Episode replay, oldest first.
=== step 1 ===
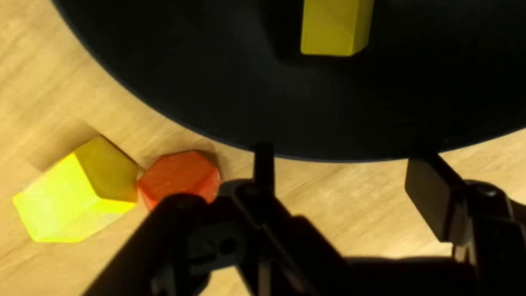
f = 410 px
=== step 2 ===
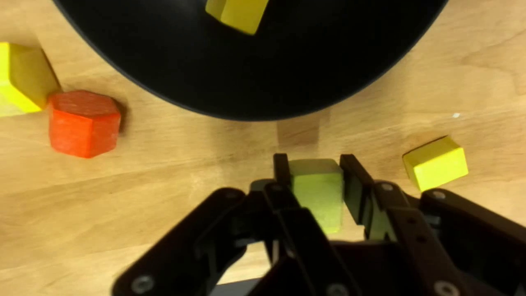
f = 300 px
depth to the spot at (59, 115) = 16.9 cm.
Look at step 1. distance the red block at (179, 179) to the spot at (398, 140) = 10.4 cm.
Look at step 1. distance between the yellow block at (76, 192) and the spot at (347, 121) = 12.2 cm.
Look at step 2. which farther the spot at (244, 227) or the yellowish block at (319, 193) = The yellowish block at (319, 193).
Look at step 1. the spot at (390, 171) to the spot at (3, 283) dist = 25.1 cm.
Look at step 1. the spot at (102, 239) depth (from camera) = 25.1 cm.
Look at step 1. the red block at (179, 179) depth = 20.0 cm.
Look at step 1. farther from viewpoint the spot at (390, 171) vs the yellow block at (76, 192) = The spot at (390, 171).
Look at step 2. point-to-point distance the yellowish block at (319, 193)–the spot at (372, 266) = 7.2 cm.
